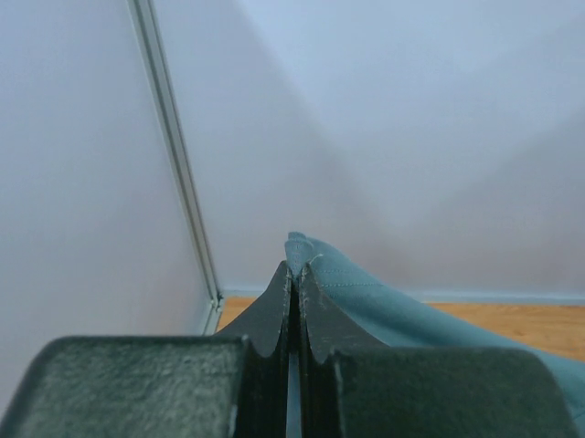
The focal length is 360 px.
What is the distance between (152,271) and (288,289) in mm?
609

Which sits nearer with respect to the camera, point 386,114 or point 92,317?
point 92,317

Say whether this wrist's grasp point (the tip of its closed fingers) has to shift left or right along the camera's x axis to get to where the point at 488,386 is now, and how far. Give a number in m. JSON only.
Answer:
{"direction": "right", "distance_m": 0.018}

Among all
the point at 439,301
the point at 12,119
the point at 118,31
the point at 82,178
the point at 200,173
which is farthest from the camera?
the point at 439,301

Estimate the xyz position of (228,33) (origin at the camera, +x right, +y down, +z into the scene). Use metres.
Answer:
(-0.121, -0.322, 0.604)

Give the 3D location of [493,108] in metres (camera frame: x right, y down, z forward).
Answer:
(0.352, -0.206, 0.639)

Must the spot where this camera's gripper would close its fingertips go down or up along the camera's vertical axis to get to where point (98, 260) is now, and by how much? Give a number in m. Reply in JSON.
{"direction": "down", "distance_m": 0.035}

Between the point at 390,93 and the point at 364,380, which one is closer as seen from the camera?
the point at 364,380

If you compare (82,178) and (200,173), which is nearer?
(82,178)

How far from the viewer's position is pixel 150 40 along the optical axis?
0.61 metres

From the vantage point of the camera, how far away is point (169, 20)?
0.60 meters

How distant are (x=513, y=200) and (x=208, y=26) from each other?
2.240ft

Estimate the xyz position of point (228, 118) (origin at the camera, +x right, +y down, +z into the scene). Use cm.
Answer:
(-13.7, -20.1, 69.2)

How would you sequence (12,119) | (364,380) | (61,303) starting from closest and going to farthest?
(364,380) < (12,119) < (61,303)

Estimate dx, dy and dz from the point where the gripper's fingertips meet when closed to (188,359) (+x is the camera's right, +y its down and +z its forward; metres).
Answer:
(-0.009, -0.008, -0.117)

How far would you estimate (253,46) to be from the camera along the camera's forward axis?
61.3 cm

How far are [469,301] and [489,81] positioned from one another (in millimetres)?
531

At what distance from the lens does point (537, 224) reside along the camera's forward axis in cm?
77.2

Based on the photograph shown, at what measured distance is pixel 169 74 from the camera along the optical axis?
654 millimetres

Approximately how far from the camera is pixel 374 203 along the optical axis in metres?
0.78

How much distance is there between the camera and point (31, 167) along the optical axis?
38.9cm

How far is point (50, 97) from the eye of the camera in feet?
1.36

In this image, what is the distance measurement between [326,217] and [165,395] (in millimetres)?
783

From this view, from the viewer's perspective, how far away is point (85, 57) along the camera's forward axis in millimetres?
472

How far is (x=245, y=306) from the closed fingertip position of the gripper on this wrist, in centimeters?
79.3

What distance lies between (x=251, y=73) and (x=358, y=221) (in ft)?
1.26

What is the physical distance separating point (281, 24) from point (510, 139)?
1.544ft
